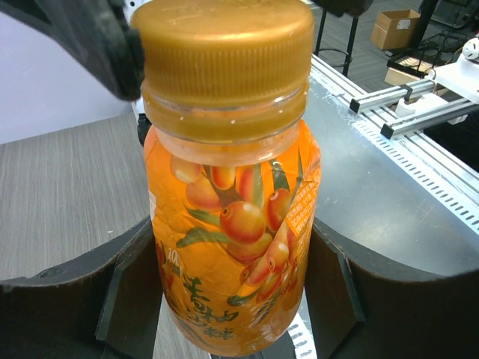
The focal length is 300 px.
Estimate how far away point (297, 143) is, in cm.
8.5
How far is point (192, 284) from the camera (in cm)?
9.2
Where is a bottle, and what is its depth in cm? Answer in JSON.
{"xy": [232, 151], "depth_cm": 7.3}
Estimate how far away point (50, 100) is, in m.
0.680
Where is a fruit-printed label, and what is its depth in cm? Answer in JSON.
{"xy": [232, 226], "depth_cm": 8.0}
